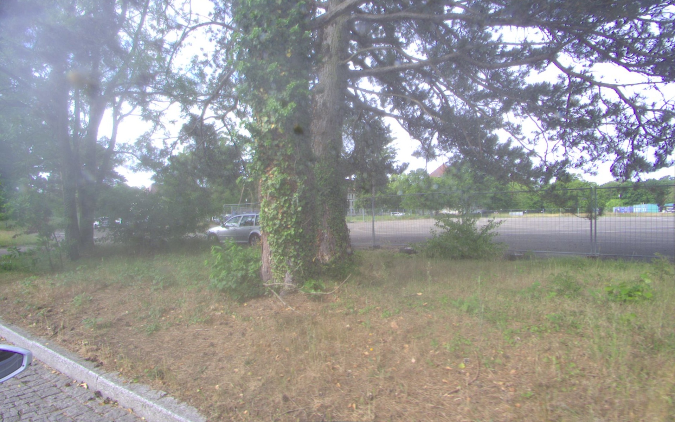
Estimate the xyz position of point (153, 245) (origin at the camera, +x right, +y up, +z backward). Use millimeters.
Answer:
(-6454, -953, -12069)

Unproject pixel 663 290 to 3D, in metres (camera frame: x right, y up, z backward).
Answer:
(4.34, -0.94, -4.60)

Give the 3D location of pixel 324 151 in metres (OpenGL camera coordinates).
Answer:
(-0.28, 1.33, -7.27)

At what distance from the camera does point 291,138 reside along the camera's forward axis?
4.59m

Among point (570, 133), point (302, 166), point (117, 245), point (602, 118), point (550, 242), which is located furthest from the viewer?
point (550, 242)

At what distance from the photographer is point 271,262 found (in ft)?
15.5

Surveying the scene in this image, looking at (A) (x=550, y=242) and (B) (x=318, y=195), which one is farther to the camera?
(A) (x=550, y=242)

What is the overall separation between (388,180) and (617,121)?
8.19 metres

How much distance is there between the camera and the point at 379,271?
6.71 metres

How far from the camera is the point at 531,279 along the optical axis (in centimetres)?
562

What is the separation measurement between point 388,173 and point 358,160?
1.73 meters

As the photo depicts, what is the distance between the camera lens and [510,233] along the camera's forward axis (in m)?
21.7

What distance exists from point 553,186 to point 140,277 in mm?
9613

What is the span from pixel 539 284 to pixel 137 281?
21.7 feet

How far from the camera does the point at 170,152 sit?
10.7m

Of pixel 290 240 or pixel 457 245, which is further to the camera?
pixel 457 245

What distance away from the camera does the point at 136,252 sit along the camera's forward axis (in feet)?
39.2

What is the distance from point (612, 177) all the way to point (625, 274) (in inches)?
134

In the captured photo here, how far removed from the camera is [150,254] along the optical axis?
38.1 feet

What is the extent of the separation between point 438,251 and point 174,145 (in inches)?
333

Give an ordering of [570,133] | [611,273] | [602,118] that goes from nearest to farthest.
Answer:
[611,273], [602,118], [570,133]

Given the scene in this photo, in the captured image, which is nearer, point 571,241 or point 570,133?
point 570,133

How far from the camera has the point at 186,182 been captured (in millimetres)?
11399
